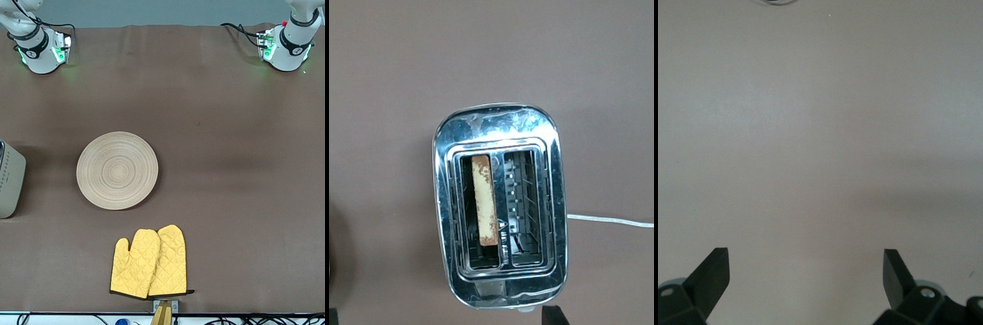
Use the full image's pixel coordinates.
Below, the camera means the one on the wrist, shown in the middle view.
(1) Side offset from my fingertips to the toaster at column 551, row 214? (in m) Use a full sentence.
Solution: The TCP must translate sideways to align with the toaster at column 551, row 214, by 0.119 m to the right.
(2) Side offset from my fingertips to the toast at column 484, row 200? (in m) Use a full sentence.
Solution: The TCP must translate sideways to align with the toast at column 484, row 200, by 0.038 m to the right.
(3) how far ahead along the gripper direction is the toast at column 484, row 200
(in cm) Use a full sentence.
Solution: Moving straight along its axis, the tool tip reaches the level of the toast at column 484, row 200 after 24.8 cm.
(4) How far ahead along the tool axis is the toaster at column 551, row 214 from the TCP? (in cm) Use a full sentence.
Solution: The fingertips would come level with the toaster at column 551, row 214 after a forward move of 25.4 cm.
